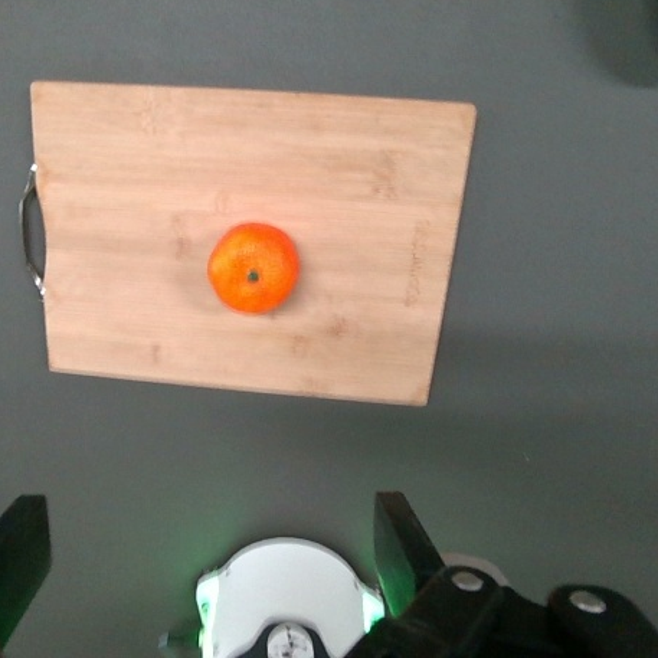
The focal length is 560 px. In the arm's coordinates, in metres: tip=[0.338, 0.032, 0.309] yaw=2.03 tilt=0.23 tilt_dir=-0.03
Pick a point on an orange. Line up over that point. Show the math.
Orange: pixel (252, 269)
Where the gripper would land: (272, 304)
Offset right in the image ~ -0.013 m
Offset up in the image ~ 0.025 m
Image right, in the arm's axes = (cos(yaw), sin(yaw)) = (cos(2.03), sin(2.03)) = (-0.443, 0.896)
Image up, in the arm's axes = (-sin(yaw), cos(yaw)) = (-0.896, -0.443)
Move = offset right * image right + offset up * image up = -0.013 * (-0.443, 0.896) + 0.025 * (-0.896, -0.443) = (-0.017, -0.023) m
Target = tip + move = (0.338, 0.032) + (-0.017, -0.023) = (0.321, 0.009) m
Length of the move = sqrt((-0.017)**2 + (-0.023)**2) = 0.029 m
Lined up before moving (within 0.02 m)? 0.029 >= 0.02, so no
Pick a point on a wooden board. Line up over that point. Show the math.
Wooden board: pixel (150, 172)
Where the gripper would land: (272, 304)
Offset right in the image ~ -0.097 m
Offset up in the image ~ 0.091 m
Image right, in the arm's axes = (cos(yaw), sin(yaw)) = (cos(2.03), sin(2.03)) = (-0.443, 0.896)
Image up, in the arm's axes = (-sin(yaw), cos(yaw)) = (-0.896, -0.443)
Move = offset right * image right + offset up * image up = -0.097 * (-0.443, 0.896) + 0.091 * (-0.896, -0.443) = (-0.039, -0.127) m
Target = tip + move = (0.338, 0.032) + (-0.039, -0.127) = (0.299, -0.095) m
Length of the move = sqrt((-0.039)**2 + (-0.127)**2) = 0.133 m
Lined up before moving (within 0.02 m)? 0.133 >= 0.02, so no
